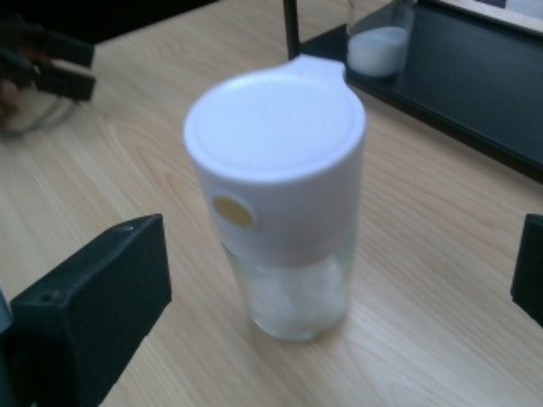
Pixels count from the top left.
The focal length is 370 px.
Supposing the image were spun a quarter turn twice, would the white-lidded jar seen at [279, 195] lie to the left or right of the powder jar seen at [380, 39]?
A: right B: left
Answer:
A
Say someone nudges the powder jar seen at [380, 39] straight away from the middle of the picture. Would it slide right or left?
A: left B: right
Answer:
B
